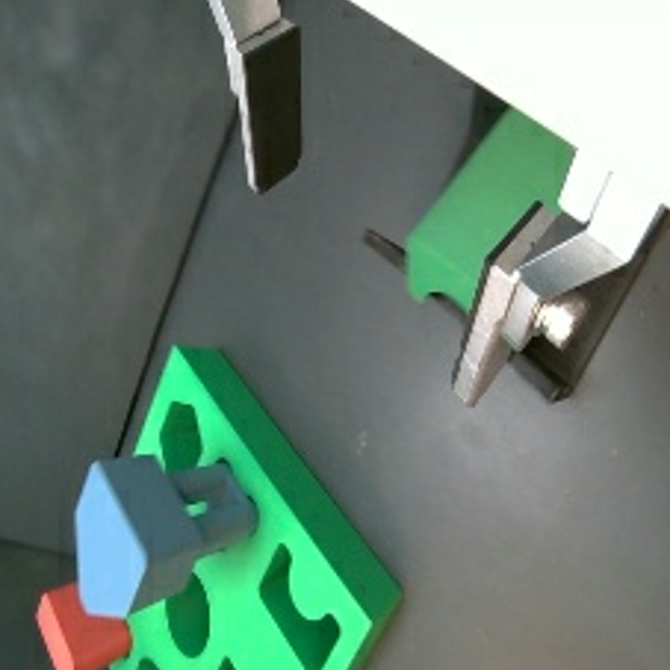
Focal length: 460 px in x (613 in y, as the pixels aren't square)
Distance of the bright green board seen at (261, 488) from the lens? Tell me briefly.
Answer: About 330 millimetres.
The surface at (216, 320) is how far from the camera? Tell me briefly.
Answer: Estimated at 431 millimetres.
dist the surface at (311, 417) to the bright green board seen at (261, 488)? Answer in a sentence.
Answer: I'd say 62 millimetres.
